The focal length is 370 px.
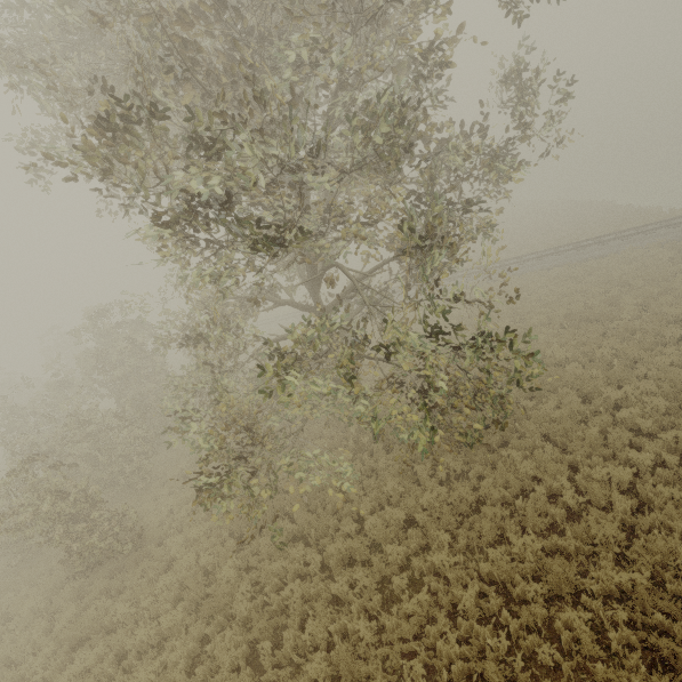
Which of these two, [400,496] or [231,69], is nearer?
[231,69]

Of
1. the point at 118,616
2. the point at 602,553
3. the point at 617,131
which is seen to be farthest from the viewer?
the point at 617,131

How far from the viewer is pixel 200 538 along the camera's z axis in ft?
37.6

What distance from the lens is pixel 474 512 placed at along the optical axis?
9.44 meters

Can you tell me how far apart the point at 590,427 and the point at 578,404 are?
0.84m

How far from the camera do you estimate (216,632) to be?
866cm

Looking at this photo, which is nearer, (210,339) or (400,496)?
(210,339)

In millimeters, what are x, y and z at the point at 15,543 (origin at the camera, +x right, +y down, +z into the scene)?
(-11550, 7179, 12795)

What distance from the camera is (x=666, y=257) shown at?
19.2 meters

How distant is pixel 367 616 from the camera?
773 cm

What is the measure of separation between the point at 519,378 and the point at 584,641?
179 inches

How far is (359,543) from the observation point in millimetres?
9141

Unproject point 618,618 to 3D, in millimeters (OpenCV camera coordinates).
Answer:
(4845, 4860, 6436)

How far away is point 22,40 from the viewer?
7709mm

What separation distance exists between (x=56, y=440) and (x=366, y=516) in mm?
13045

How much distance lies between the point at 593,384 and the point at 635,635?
7262 millimetres

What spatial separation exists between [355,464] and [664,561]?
810 centimetres

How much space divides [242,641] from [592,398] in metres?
11.9

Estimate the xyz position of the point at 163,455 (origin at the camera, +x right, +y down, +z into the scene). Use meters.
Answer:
(-8.71, 5.63, 17.82)

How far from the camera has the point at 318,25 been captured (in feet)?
16.7

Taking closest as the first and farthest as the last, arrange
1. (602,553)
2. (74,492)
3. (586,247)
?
(602,553), (74,492), (586,247)

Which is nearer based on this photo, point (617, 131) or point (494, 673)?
point (494, 673)
